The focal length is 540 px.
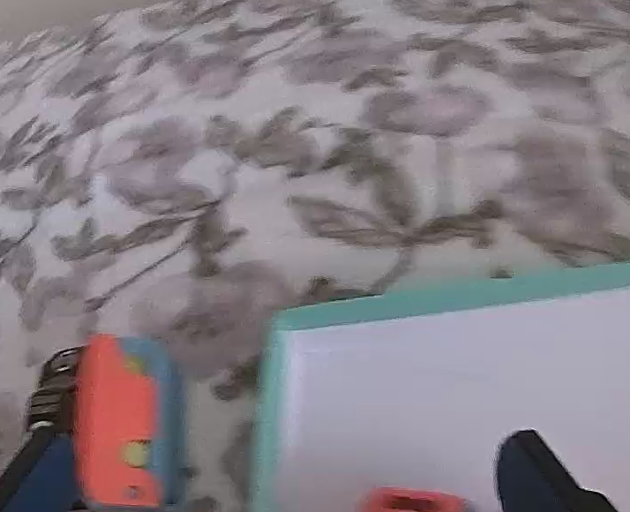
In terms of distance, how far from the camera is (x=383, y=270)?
22.9 cm

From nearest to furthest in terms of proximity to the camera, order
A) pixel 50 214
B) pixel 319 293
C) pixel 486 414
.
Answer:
pixel 486 414 → pixel 319 293 → pixel 50 214

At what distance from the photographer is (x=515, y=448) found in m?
0.096

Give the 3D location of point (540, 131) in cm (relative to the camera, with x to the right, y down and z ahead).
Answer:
(11.4, -6.3, 25.3)

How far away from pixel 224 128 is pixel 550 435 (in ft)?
0.768

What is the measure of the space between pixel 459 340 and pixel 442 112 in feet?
0.438

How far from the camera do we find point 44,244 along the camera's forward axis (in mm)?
283

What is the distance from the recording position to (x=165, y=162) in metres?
0.287

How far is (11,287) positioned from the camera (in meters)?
0.270

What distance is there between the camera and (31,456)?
0.289 ft

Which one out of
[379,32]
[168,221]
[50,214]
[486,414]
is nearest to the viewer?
[486,414]

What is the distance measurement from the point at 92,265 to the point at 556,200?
231mm

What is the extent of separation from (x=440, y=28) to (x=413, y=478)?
0.273 metres

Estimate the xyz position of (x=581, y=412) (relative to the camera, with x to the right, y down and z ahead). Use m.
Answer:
(0.098, 0.056, 0.176)

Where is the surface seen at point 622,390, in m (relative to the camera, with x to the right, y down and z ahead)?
(0.116, 0.049, 0.176)

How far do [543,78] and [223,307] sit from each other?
0.713 feet

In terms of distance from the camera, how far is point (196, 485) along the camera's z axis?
19.1cm

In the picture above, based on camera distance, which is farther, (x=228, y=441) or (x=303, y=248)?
(x=303, y=248)

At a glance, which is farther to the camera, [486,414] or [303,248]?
[303,248]

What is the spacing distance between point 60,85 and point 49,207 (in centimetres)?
14.7

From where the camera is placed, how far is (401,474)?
0.178m

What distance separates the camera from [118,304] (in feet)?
0.811

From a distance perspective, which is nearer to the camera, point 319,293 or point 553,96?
point 319,293
